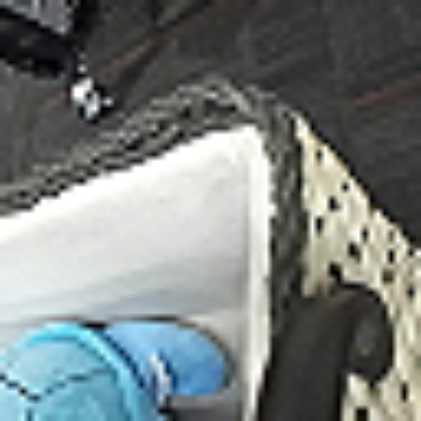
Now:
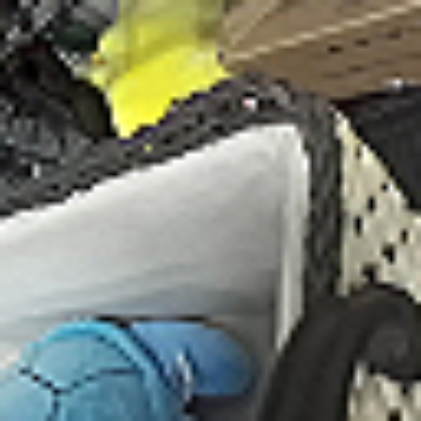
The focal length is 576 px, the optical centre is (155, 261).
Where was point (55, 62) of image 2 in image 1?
out of view
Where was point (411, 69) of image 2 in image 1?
out of view
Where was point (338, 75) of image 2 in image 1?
out of view
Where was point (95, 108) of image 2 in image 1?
out of view
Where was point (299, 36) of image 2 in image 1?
out of view
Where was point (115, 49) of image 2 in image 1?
out of view
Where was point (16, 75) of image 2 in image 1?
out of view
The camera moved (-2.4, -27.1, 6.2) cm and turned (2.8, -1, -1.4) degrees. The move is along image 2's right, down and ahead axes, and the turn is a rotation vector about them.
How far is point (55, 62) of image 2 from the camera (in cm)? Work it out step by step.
Same point in image 1: out of view, so can't triangulate
Estimated depth ~ 82.3 cm
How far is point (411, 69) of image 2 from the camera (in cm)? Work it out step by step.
Same point in image 1: out of view, so can't triangulate
Estimated depth ~ 61.4 cm
